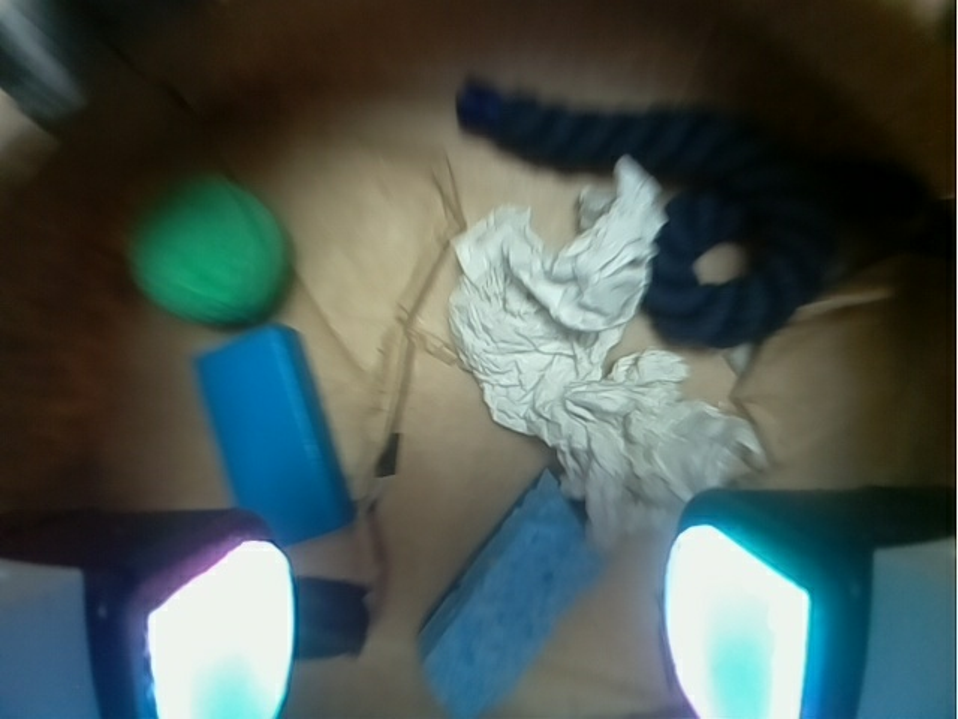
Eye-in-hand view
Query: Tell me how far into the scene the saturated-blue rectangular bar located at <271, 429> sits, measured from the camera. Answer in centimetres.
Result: 14.0 cm.
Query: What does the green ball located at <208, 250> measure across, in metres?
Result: 0.040 m.
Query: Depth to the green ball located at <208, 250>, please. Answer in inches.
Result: 4.9 in.
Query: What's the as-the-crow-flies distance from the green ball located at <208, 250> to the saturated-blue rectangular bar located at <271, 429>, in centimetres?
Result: 5.1 cm.
